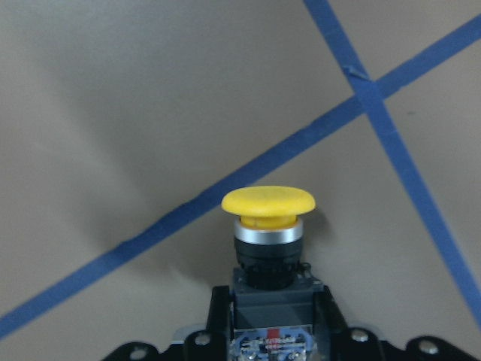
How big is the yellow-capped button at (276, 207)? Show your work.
Actual size: about 3.9 cm
Edge pixels: (222, 207), (313, 207)
Apparent size = 313 - 222 = 91 px
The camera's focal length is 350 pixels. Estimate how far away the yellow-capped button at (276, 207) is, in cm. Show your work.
Distance = focal length * actual size / apparent size = 350 * 3.9 / 91 = 15.0 cm
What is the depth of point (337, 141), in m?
0.171
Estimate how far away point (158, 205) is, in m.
0.169
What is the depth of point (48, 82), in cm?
16.0
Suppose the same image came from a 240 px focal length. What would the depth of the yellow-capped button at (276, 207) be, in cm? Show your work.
Distance = focal length * actual size / apparent size = 240 * 3.9 / 91 = 10.3 cm
